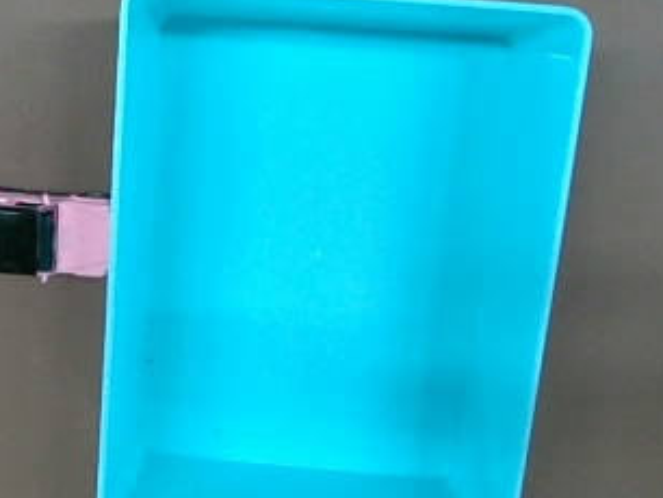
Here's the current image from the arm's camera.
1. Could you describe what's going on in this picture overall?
A bright blue, empty plastic container fills most of the view, seen from above on a plain grey-brown surface. At the left edge, part of a pink and black toy vehicle sits right beside it.
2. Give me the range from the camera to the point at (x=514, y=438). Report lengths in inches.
approximately 19.3 inches
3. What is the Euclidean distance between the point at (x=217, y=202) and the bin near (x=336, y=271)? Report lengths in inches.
approximately 3.6 inches
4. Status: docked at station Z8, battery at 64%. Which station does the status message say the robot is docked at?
The robot is docked at station Z8.
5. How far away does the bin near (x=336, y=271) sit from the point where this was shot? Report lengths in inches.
approximately 22.0 inches
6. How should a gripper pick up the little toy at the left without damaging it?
Grip its sides gently
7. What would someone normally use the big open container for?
Holding or storing small items
